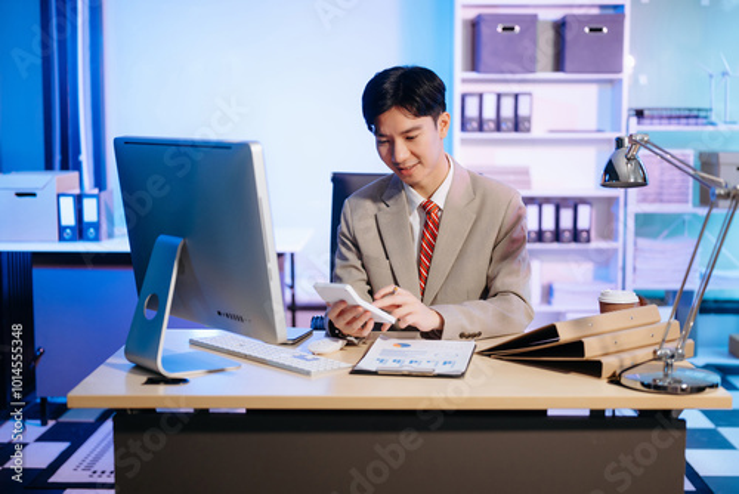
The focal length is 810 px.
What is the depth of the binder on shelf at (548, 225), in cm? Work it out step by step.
Edges: (548, 203), (548, 242)
Actual size ≈ 20.2 cm
Size in pixels = 242 - 203 = 39 px
Distance from the camera = focal length · actual size / size in pixels = 810 · 20.2 / 39 = 419.5 cm
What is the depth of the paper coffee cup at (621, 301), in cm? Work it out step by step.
Edges: (598, 304), (639, 297)
Actual size ≈ 9.7 cm
Size in pixels = √((639 - 598)² + (304 - 297)²) = 42 px
Distance from the camera = focal length · actual size / size in pixels = 810 · 9.7 / 42 = 187.1 cm
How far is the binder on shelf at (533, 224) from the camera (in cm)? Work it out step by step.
Edges: (532, 202), (535, 242)
Actual size ≈ 20.6 cm
Size in pixels = √((535 - 532)² + (242 - 202)²) = 40 px
Distance from the camera = focal length · actual size / size in pixels = 810 · 20.6 / 40 = 417.1 cm
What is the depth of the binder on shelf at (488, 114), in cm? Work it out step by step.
Edges: (490, 92), (489, 132)
Actual size ≈ 20.0 cm
Size in pixels = √((490 - 489)² + (132 - 92)²) = 40 px
Distance from the camera = focal length · actual size / size in pixels = 810 · 20.0 / 40 = 405.0 cm
